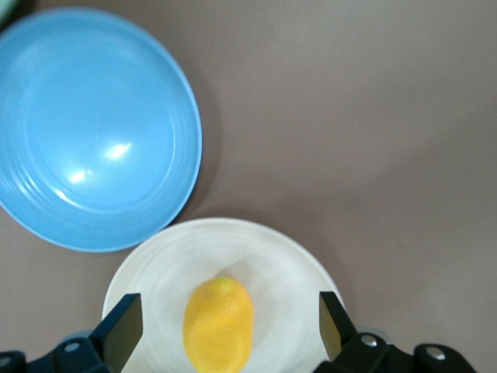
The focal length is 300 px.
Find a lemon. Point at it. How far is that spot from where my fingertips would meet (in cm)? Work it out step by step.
Where the fingertips would meet: pixel (230, 297), depth ≈ 16.4 cm
Lemon: pixel (219, 322), depth ≈ 24.2 cm
Ahead = object depth - fingertip depth = 24.2 - 16.4 = 7.8 cm
Right of the fingertips ≈ -1.4 cm
Down from the fingertips ≈ 4.9 cm
Distance = √(ahead² + right² + down²) = √(7.8² + (-1.4)² + 4.9²) = 9.3 cm
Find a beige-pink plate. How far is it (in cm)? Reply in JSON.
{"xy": [287, 256], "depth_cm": 27.0}
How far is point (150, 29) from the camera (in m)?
0.257
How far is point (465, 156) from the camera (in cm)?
26.3
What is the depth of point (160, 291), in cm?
28.4
